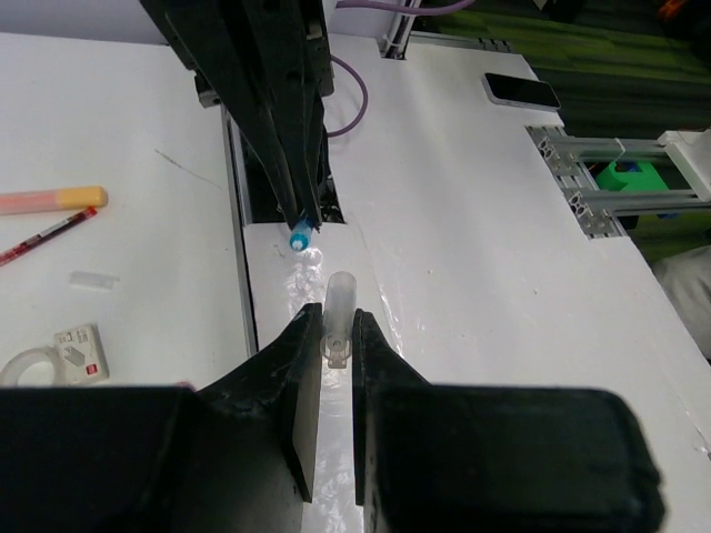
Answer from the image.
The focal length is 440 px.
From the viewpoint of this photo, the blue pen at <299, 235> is 222 mm away.
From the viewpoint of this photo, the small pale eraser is 446 mm away.
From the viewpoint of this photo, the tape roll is 380 mm away.
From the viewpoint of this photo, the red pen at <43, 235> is 447 mm away.
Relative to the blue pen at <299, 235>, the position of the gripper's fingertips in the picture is lower.
